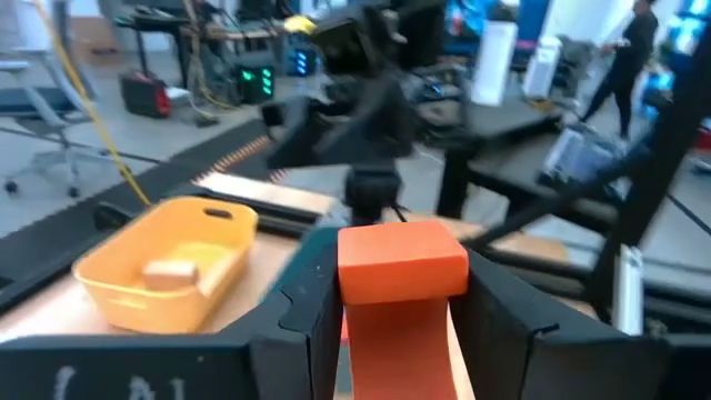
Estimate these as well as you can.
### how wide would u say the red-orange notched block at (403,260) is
30 millimeters

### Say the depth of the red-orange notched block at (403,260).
81 millimeters

